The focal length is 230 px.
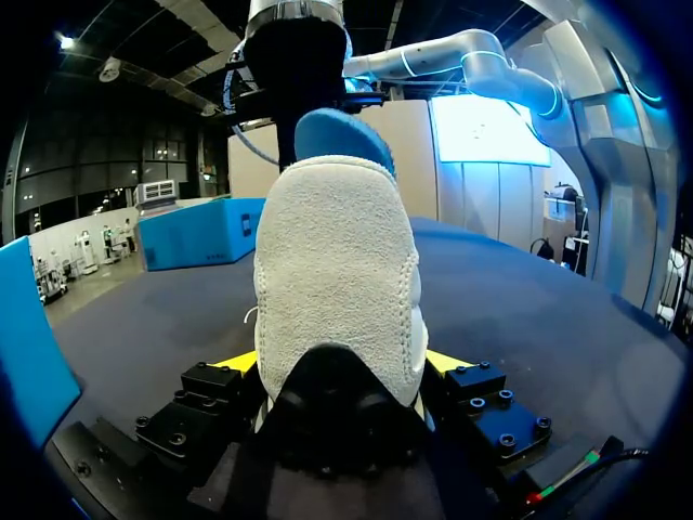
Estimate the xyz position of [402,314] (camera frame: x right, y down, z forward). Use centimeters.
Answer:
(2.0, 1.7, 7.7)

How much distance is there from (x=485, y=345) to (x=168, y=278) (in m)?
0.543

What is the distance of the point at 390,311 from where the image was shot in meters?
0.077

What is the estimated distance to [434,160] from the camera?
1.971 meters

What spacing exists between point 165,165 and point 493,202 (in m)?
6.816

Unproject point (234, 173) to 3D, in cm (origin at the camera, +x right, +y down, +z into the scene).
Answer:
(-136.7, -113.6, 244.9)

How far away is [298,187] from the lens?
3.08 inches

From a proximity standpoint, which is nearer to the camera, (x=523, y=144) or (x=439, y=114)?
(x=523, y=144)

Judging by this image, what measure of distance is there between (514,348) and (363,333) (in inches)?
5.84

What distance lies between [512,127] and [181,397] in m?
2.214

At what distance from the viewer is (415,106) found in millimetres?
1826

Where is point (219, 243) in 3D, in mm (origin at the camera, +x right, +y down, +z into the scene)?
(-273, -48, 445)

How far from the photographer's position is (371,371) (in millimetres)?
72

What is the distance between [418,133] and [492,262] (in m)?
2.097

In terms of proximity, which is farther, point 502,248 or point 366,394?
point 502,248

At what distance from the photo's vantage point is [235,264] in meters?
0.447

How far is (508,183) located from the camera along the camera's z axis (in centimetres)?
191.0

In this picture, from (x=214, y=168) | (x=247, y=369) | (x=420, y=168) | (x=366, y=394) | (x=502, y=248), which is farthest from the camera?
(x=214, y=168)

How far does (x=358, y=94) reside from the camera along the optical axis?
15.0 centimetres

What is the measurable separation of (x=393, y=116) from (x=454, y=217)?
120.2 centimetres

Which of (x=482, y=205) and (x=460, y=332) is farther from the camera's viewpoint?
(x=482, y=205)

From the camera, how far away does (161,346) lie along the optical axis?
0.536 feet

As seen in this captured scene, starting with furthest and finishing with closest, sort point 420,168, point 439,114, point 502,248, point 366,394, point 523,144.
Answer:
point 420,168
point 439,114
point 523,144
point 502,248
point 366,394
